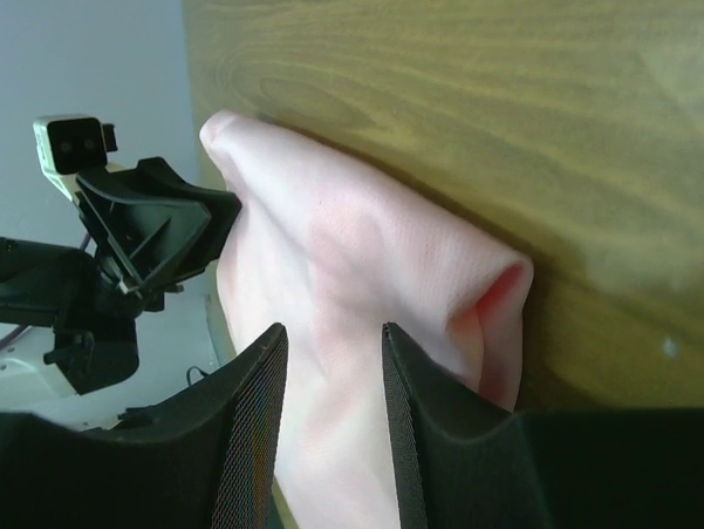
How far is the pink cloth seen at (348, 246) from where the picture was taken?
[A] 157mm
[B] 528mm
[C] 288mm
A
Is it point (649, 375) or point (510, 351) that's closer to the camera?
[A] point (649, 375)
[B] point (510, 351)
A
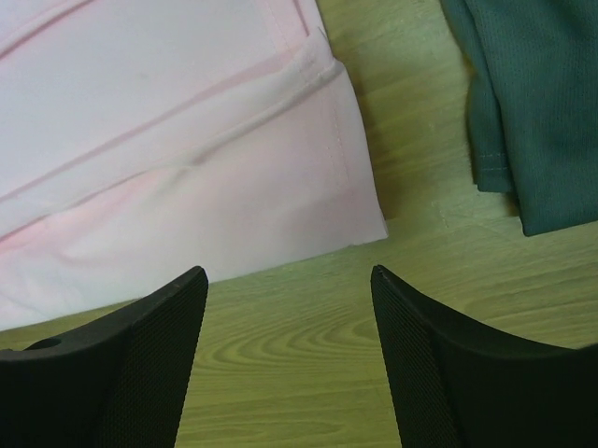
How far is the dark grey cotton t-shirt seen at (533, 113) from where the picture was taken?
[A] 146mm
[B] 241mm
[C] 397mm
A
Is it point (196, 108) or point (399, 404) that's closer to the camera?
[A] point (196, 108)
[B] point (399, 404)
B
